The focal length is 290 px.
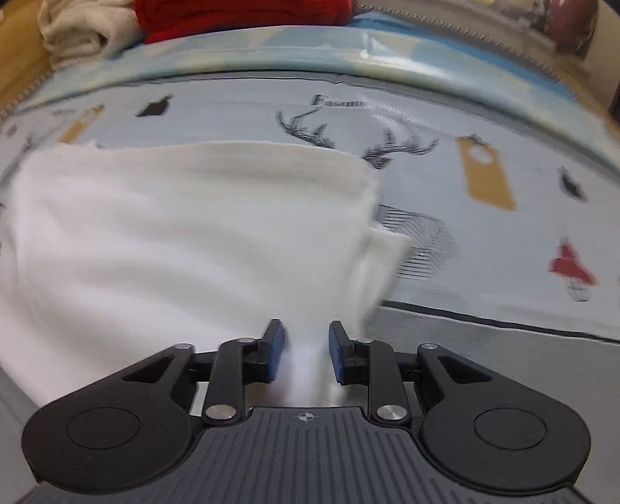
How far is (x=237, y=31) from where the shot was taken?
0.52 meters

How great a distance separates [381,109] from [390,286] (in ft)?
0.81

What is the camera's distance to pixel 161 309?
14.9 cm

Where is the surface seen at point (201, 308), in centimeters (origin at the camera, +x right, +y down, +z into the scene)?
(-5.7, 2.7, 15.1)

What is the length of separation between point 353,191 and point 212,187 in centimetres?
9.9

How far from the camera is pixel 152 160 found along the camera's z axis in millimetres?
206

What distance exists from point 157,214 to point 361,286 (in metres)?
0.14

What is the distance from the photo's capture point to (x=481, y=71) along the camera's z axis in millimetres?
447

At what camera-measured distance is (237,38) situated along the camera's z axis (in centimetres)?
49.2

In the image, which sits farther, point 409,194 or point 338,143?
point 338,143

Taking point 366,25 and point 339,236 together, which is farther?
point 366,25

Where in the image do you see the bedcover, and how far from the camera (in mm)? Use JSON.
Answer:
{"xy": [484, 252], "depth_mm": 213}

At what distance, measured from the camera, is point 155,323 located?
144 millimetres

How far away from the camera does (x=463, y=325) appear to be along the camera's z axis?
180 mm

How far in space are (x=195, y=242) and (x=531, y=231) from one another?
30.2 cm

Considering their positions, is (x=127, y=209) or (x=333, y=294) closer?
(x=333, y=294)

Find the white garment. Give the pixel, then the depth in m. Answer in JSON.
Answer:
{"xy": [186, 232], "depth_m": 0.174}

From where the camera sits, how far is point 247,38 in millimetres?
488

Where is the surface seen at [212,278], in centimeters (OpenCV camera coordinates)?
(-5.3, 1.1, 16.0)
